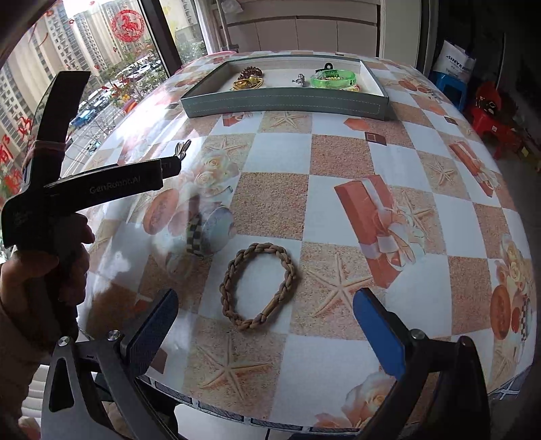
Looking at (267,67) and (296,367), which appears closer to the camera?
(296,367)

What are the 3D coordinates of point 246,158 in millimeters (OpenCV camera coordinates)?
(-19, -75, 205)

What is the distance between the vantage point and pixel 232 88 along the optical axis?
294mm

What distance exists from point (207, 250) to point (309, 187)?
0.10m

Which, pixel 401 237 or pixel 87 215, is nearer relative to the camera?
pixel 401 237

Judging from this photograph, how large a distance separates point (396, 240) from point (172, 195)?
20.9 cm

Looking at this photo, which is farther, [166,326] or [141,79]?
[141,79]

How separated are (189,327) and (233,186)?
12.5cm

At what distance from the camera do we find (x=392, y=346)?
63 millimetres

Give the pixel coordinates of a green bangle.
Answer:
[332, 79]

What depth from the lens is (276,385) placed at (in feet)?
0.34

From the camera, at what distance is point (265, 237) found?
0.512 ft

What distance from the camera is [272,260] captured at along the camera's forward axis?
146 mm

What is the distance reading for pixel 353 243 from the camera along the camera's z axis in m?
0.14

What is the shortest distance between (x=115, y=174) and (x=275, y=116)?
0.20m

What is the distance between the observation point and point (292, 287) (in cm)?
13.5

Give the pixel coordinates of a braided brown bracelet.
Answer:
(258,285)

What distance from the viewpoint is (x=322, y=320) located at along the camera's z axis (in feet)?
0.40

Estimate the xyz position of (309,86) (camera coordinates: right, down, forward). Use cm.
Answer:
(7.2, -23.5, 27.3)

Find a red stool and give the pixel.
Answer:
(490, 118)

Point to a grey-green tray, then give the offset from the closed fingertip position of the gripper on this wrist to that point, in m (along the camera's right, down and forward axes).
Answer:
(287, 101), offset (0.028, -0.203, 0.100)
